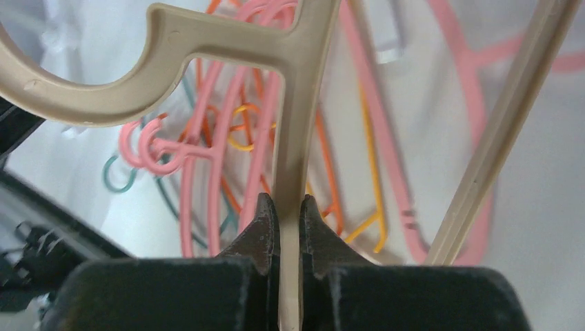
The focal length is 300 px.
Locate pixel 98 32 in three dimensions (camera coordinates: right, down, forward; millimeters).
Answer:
(-340, -231, 508)

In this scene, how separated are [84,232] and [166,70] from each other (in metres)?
0.518

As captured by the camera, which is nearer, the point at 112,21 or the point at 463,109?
the point at 463,109

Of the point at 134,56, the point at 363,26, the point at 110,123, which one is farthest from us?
the point at 134,56

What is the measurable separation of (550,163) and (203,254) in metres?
0.428

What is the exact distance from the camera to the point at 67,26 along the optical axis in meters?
0.506

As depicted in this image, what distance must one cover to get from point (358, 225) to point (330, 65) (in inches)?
8.06

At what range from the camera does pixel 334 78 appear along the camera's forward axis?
37.7cm

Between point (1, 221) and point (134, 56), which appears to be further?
point (1, 221)

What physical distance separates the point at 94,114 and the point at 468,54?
0.365 metres

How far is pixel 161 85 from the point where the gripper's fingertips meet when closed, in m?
0.078

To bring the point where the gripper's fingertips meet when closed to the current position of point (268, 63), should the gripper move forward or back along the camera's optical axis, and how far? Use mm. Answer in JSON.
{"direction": "back", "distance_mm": 41}

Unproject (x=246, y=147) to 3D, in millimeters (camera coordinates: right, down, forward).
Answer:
(-62, -24, 381)

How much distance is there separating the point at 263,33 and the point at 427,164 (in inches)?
11.41

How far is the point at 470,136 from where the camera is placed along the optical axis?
32.8 cm

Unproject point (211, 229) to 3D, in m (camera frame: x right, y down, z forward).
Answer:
(-0.109, 0.084, 0.386)

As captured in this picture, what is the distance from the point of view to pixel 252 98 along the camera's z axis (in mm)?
396

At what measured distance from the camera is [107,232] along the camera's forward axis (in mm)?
478

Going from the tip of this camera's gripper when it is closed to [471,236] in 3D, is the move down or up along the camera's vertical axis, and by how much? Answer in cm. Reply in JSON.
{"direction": "down", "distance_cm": 6.1}

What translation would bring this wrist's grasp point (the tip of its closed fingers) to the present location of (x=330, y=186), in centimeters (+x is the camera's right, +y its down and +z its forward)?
(4.5, 0.9, 21.6)

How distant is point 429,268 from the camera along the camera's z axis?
3.4cm

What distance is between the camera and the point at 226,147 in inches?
16.41

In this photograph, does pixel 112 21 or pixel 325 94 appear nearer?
pixel 325 94

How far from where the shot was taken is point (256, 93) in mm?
398

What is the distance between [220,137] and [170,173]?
0.088 meters

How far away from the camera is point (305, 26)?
0.104 metres

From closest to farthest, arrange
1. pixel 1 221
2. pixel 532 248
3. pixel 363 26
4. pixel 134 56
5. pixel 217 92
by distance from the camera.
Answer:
pixel 532 248 → pixel 363 26 → pixel 217 92 → pixel 134 56 → pixel 1 221
